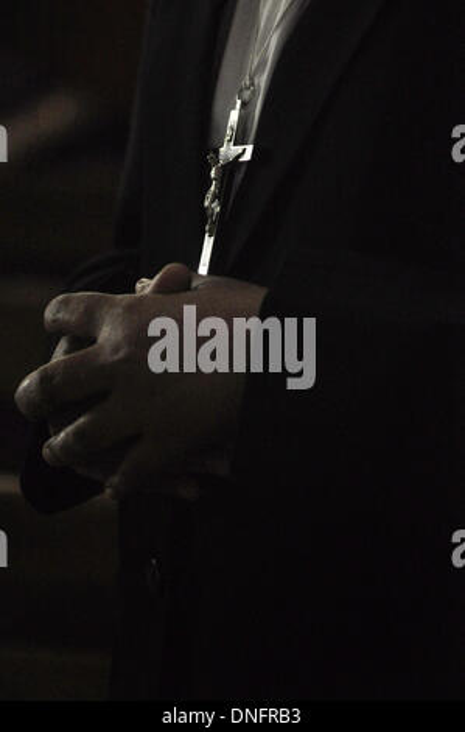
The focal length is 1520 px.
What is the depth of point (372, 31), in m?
0.678
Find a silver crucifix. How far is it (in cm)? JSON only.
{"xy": [218, 181], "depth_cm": 74.5}
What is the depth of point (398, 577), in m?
0.684
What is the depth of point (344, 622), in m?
0.688
